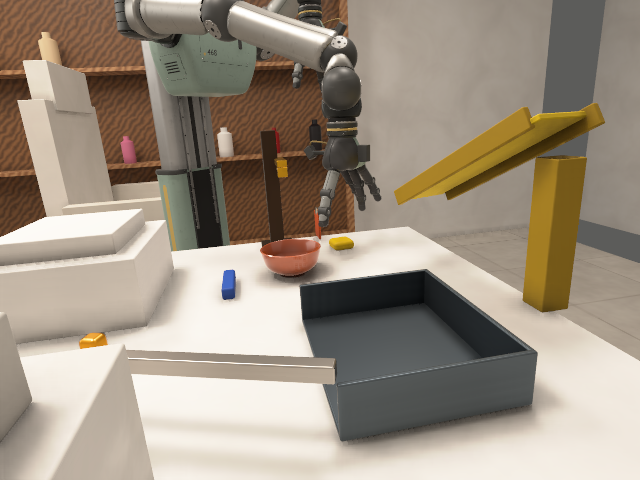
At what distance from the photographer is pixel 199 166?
142.3cm

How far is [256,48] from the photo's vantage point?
134.8 cm

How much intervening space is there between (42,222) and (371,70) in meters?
2.96

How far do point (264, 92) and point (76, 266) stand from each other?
101.84 inches

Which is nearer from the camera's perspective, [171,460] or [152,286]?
[171,460]

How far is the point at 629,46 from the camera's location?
3297 millimetres

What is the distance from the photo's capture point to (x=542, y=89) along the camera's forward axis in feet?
11.36

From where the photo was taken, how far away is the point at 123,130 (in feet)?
9.02

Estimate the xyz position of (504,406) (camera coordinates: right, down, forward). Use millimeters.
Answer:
(165, 149, 355)

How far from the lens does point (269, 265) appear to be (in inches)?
26.87

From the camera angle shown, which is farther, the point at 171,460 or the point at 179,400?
the point at 179,400

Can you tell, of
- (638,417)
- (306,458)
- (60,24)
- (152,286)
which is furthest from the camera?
(60,24)

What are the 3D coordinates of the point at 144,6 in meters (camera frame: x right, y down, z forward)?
(-0.414, -0.551, 0.938)

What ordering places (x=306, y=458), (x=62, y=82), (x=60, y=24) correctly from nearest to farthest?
(x=306, y=458) < (x=62, y=82) < (x=60, y=24)

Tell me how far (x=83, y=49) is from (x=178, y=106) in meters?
1.82

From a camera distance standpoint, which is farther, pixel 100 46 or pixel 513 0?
pixel 513 0

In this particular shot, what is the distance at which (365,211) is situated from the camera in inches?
135.85

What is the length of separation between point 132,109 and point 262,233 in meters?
1.25

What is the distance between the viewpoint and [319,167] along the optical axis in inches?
120.98

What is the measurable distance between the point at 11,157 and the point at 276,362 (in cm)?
316.7

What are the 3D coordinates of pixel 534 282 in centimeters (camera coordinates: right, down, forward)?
(28.7, 5.7, 53.2)

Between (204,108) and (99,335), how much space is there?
1.22m

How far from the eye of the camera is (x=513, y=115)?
18.97 inches
